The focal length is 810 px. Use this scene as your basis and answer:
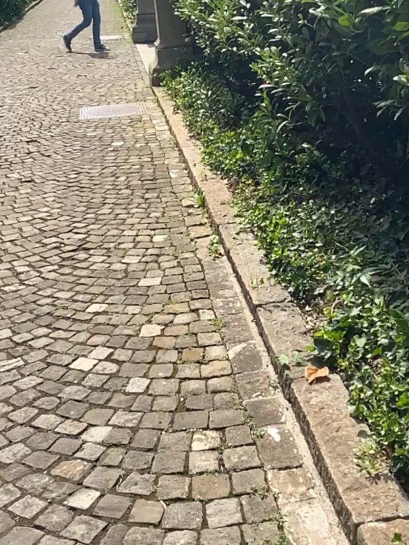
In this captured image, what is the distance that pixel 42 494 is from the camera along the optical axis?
228 cm

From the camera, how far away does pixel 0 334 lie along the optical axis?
10.6ft

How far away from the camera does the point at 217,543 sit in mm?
2052

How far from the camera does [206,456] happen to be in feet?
7.85

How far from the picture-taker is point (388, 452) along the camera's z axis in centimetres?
216

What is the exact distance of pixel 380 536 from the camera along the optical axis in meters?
1.90

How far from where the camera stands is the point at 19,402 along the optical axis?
2754 mm

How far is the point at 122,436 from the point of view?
253cm
